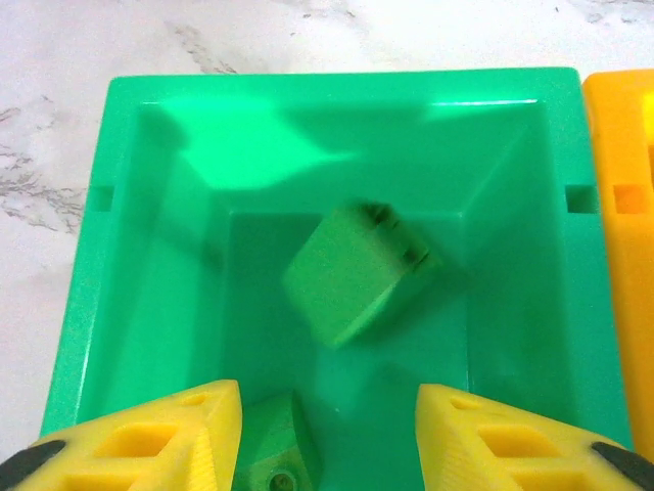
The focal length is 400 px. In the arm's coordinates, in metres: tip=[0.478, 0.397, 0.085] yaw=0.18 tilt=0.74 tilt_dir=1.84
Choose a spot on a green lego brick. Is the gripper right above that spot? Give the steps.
Green lego brick: at (278, 454)
Going straight down, the gripper lands at: (343, 393)
Error right in the image ≈ -0.017 m
Error up in the image ≈ -0.015 m
Image right, in the arm's axes = (cos(yaw), sin(yaw)) = (cos(0.18), sin(0.18)) = (0.984, 0.179)
Image up, in the arm's axes = (-sin(yaw), cos(yaw)) = (-0.179, 0.984)
Move = error right · image right + error up · image up = -0.017 · (0.984, 0.179) + (-0.015) · (-0.179, 0.984) = (-0.014, -0.018) m
Goal = tip + move = (0.478, 0.397) + (-0.014, -0.018) = (0.464, 0.379) m
Length of the move = √((-0.014)² + (-0.018)²) = 0.023 m
Lined up (within 0.02 m)? 0.023 ≥ 0.02, so no
